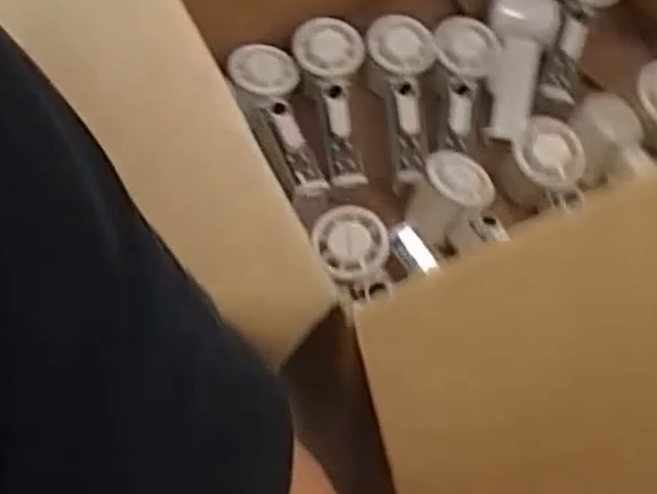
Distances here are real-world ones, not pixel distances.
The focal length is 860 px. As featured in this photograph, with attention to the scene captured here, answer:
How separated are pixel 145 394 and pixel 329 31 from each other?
47.3 centimetres

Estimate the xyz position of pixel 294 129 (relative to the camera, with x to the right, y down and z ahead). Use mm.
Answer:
(-28, -100, 729)

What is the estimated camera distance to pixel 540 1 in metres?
0.795

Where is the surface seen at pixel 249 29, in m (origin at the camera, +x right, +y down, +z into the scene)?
(-0.074, -0.205, 0.809)

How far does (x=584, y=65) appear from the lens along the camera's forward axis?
2.687 ft

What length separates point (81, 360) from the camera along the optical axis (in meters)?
0.340

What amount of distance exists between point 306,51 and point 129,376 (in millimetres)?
462

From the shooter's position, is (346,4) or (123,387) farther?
(346,4)

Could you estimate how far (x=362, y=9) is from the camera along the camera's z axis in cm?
81.1

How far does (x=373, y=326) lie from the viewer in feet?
1.073

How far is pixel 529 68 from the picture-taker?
78.8 centimetres

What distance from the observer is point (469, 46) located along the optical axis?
76.1cm

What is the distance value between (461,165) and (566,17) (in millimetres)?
211

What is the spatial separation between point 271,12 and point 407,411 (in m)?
0.534

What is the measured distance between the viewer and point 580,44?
30.91 inches

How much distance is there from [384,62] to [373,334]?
0.471 m

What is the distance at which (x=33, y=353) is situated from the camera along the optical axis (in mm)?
338

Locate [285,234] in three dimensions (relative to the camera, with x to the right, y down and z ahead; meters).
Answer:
(-0.017, -0.005, 0.349)

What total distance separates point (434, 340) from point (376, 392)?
32 mm
